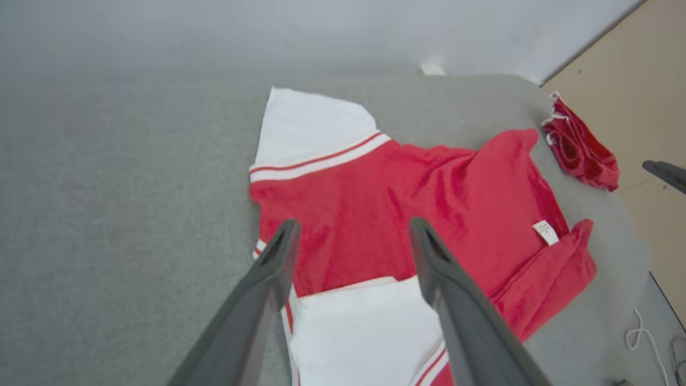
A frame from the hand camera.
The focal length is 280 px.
Query: What's the camera's distance to the surface at (552, 345) (inches)? Tell me briefly.
Result: 11.3 in, roughly.
Query: I want the one farther from the camera, the surface at (585, 359) or the surface at (183, 128). Tell me briefly.
Result: The surface at (585, 359) is more distant.
Query: depth of the surface at (229, 127)
In inches, please. Tell me briefly.
Result: Somewhere near 10.5 in.
Query: What is the distance between the surface at (199, 109) and the surface at (229, 127), measured point to point (inches)? Tell me briefly.
Result: It's about 1.4 in.
Query: Distance between the surface at (165, 339) and the surface at (552, 345) please
In inches, please. Tell me briefly.
Result: It's about 14.2 in.
Query: Which is closer: the surface at (629, 165), the surface at (165, 339)? Tell me briefly.
Result: The surface at (165, 339) is nearer.
